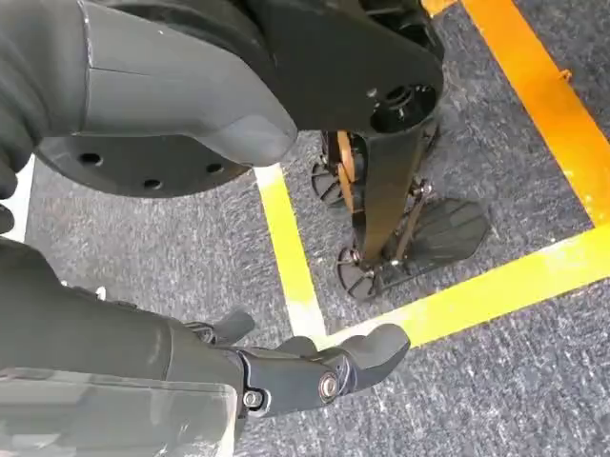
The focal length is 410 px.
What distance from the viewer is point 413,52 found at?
245 millimetres

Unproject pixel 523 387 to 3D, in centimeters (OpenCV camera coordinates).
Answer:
(28.0, 20.3, 52.7)

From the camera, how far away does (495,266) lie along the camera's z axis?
23.01 inches

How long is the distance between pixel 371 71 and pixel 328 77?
0.090 feet

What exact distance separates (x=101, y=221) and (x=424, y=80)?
42.44 inches

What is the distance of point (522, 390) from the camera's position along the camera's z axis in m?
0.527

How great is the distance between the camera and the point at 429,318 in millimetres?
613

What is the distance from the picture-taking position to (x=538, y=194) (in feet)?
1.906

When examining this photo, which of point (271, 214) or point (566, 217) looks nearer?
point (566, 217)

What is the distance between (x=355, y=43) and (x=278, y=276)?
59.1cm

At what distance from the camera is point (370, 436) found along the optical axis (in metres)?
0.608

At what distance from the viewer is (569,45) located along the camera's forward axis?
2.025 feet

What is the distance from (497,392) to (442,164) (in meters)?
0.346

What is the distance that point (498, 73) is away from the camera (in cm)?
66.3

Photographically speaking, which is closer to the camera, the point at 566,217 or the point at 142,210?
the point at 566,217

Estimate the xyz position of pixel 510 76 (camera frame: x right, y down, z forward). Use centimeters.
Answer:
(32.3, -23.9, 65.0)

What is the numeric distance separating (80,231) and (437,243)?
1.002 metres

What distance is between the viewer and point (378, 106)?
0.288m

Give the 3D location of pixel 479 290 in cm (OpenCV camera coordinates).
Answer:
(24.8, 8.9, 58.6)

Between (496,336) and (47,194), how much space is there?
1375 millimetres

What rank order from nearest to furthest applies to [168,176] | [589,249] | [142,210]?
1. [168,176]
2. [589,249]
3. [142,210]

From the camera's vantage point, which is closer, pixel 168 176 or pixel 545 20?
pixel 168 176

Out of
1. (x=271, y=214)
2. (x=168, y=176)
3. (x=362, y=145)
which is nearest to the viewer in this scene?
(x=168, y=176)
